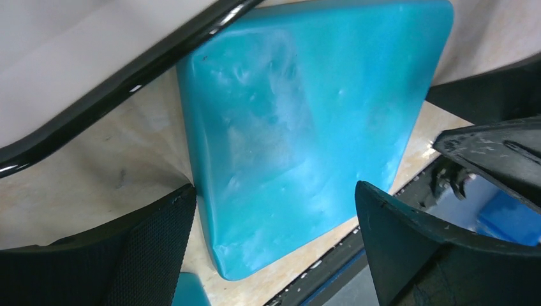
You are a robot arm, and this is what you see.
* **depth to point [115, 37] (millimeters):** 93
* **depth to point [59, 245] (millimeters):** 68
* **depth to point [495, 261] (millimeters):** 54
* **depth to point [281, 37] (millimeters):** 118
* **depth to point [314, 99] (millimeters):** 150
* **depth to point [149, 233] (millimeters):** 94
